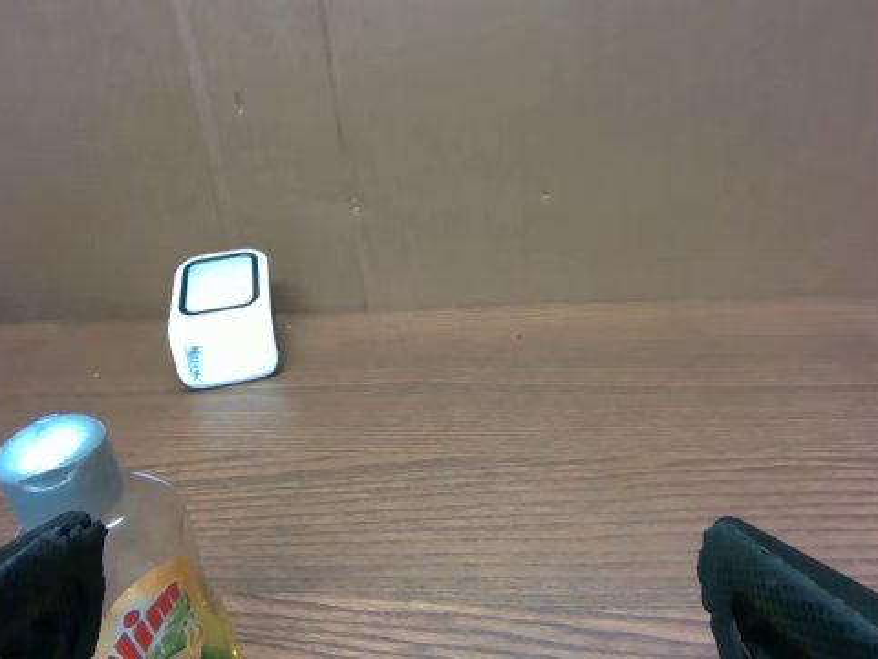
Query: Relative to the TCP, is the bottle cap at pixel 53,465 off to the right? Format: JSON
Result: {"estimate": false}
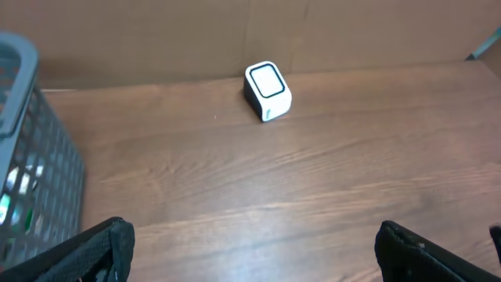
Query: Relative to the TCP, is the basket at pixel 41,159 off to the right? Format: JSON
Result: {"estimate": false}
